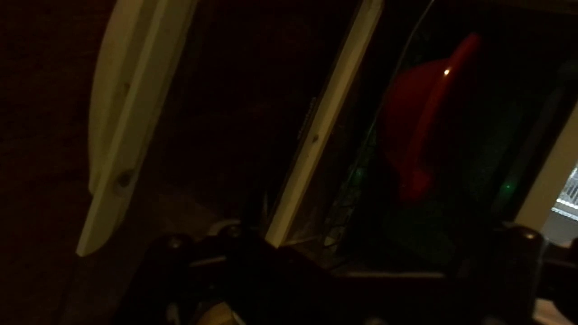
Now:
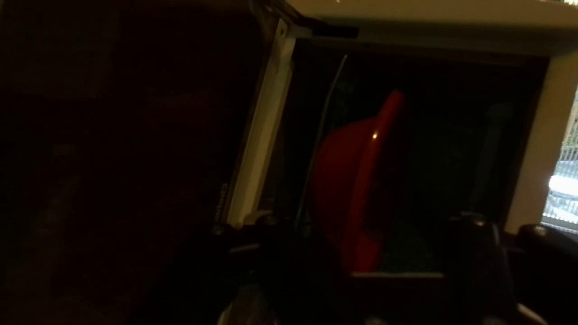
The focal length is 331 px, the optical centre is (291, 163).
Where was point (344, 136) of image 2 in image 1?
[419, 70]
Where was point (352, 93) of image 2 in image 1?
[428, 42]
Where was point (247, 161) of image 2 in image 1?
[333, 83]
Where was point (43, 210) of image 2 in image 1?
[201, 83]
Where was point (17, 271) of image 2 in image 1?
[181, 122]
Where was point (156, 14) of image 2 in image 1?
out of view
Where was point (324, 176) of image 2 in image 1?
[396, 102]
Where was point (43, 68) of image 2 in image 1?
out of view
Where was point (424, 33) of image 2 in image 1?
out of view
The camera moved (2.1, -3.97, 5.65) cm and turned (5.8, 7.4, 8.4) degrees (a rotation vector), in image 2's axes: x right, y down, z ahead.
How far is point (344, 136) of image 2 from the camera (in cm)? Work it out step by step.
Match in image 1: (419, 70)
Lens distortion: small
Without the rotation = (419, 70) rotated by (-5.8, -7.4, -8.4) degrees = (358, 94)
Shift in y = 94 - 136 = -42 px
Pixels from centre = 94 - 163 = -69 px
Depth = (focal length * move down - pixels from centre * move ahead) / shift = (331 * (-3.97) - (-69) * 5.65) / (-42) = (-1314.07 - (-389.85)) / (-42) = -924.22 / (-42) = 22.0 cm
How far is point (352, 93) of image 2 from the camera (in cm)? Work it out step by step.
Match in image 1: (428, 42)
Lens distortion: small
Without the rotation = (428, 42) rotated by (-5.8, -7.4, -8.4) degrees = (362, 68)
Shift in y = 68 - 93 = -25 px
Pixels from centre = 68 - 163 = -95 px
Depth = (focal length * move down - pixels from centre * move ahead) / shift = (331 * (-3.97) - (-95) * 5.65) / (-25) = (-1314.07 - (-536.75)) / (-25) = -777.32 / (-25) = 31.1 cm
